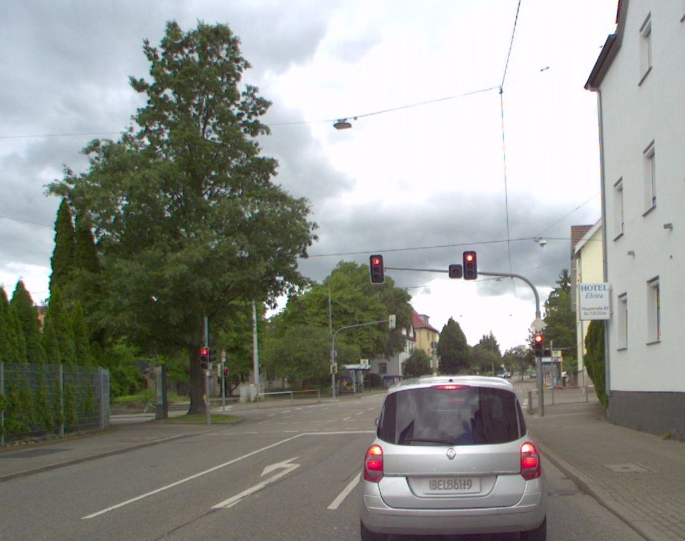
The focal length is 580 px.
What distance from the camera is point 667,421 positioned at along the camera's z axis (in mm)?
10930

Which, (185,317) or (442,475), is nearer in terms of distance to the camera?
(442,475)

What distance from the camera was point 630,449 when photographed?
960 cm

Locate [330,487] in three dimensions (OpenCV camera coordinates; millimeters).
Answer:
(-156, 3049, 8143)

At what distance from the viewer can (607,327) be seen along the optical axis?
15319 millimetres

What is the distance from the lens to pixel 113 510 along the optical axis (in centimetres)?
758

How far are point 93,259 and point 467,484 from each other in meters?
26.3

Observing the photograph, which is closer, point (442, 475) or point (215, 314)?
point (442, 475)

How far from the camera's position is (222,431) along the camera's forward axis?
20.6 m

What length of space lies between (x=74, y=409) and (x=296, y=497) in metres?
13.9

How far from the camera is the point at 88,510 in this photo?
7.78 meters

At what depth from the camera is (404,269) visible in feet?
72.6

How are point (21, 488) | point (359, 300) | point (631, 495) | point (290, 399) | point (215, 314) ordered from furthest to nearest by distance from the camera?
point (359, 300) > point (290, 399) > point (215, 314) > point (21, 488) > point (631, 495)

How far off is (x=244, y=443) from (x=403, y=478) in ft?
37.9

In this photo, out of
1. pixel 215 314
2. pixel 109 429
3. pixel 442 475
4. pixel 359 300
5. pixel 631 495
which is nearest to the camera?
pixel 442 475

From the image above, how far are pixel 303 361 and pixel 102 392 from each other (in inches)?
1168

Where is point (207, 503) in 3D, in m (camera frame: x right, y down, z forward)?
(-1.70, 2.94, 7.51)

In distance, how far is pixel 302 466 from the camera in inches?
408

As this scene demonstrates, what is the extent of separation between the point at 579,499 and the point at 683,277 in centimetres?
614

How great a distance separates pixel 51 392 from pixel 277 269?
12.3 m

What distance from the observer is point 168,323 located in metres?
27.7

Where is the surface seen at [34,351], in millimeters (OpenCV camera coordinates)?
(-8214, 2340, 17662)

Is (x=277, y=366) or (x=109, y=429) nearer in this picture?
(x=109, y=429)
